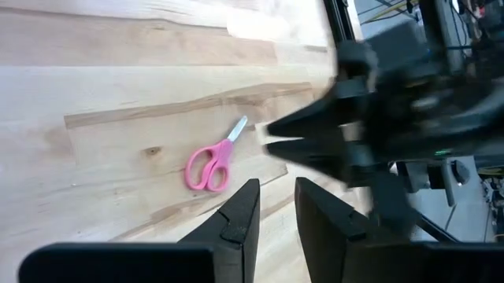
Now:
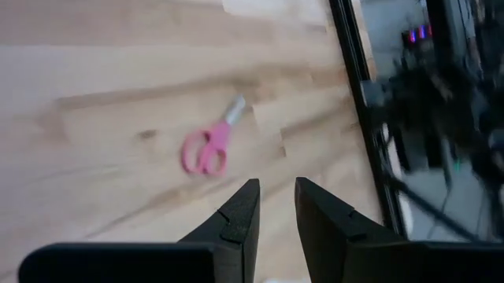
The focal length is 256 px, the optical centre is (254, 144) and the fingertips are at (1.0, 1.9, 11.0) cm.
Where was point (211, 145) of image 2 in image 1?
[213, 162]
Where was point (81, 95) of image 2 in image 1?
[87, 113]
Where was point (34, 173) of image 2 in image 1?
[39, 188]
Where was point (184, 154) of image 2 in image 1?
[187, 172]
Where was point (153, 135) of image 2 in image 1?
[158, 152]
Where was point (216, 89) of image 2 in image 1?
[219, 108]
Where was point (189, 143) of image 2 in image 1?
[192, 161]
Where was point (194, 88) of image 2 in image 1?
[197, 107]
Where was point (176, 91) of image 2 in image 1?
[180, 110]
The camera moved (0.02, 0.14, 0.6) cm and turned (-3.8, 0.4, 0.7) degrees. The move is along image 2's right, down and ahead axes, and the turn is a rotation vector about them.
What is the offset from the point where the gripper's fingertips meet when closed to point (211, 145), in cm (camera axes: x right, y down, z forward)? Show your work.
Match in image 1: (213, 162)
Lens distortion: small
Without the rotation = (213, 162) rotated by (3.8, -0.4, -0.7) degrees = (211, 146)
Parallax in y = 146 - 145 = 1 px, too small to triangulate
Depth by eye ≈ 30.7 cm
Right of the camera = (x - centre x) · depth / focal length = (211 - 254) · 30.7 / 256 = -5.2 cm
Down from the camera = (y - centre y) · depth / focal length = (145 - 144) · 30.7 / 256 = 0.1 cm
Offset = (right, down, depth) - fingertips = (-5.2, 0.1, 30.7) - (1.0, 1.9, 11.0) = (-6.2, -1.8, 19.7) cm
Between the fingers? no
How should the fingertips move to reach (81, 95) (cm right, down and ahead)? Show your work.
Match in image 1: (87, 113)
Lens distortion: small
Without the rotation = (87, 113) rotated by (3.8, -0.4, -0.7) degrees = (82, 98)
Parallax in y = 98 - 95 = 3 px, too small to triangulate
Depth by eye ≈ 22.3 cm
Right of the camera ≈ -15.3 cm
Down from the camera ≈ -4.3 cm
Offset = (right, down, depth) - fingertips = (-15.3, -4.3, 22.3) - (1.0, 1.9, 11.0) = (-16.3, -6.2, 11.3) cm
Between the fingers? no
